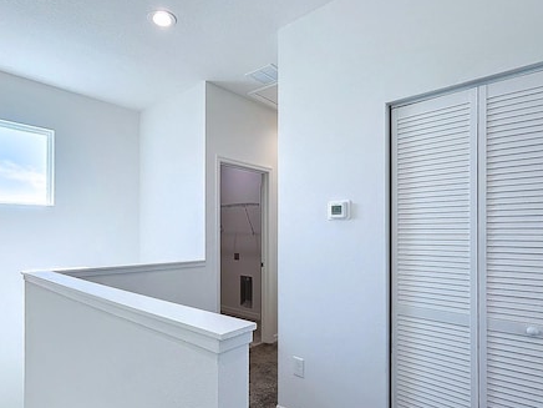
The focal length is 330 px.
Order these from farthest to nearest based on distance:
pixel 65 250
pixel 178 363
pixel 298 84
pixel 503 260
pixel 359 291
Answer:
pixel 65 250
pixel 298 84
pixel 359 291
pixel 503 260
pixel 178 363

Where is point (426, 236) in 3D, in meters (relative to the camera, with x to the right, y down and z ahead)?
(0.80, 0.18, 1.86)

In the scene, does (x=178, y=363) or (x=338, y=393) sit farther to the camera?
(x=338, y=393)

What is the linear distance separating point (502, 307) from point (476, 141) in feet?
2.58

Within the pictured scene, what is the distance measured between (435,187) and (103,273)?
84.8 inches

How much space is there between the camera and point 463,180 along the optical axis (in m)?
1.78

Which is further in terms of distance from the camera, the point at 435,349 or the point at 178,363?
the point at 435,349

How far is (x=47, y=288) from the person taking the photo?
1.59 meters

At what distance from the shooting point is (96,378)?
1214mm

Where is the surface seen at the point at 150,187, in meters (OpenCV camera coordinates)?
(-1.50, -0.18, 3.94)

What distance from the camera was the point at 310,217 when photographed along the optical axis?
2.24 m

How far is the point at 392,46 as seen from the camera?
79.0 inches

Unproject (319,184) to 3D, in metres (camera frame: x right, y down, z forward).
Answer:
(0.29, -0.12, 2.22)

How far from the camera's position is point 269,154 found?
411 centimetres

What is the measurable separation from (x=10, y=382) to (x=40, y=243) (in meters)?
1.35

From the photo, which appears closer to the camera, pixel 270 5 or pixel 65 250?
pixel 270 5

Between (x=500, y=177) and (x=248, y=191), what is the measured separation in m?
3.79

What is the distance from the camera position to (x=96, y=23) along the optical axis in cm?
237

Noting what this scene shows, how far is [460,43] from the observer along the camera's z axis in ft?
5.88

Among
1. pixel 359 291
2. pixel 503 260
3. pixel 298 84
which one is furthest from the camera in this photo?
pixel 298 84

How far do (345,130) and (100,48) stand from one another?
2096 mm

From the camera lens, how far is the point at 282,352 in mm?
2298

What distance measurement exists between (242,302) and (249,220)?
4.16ft
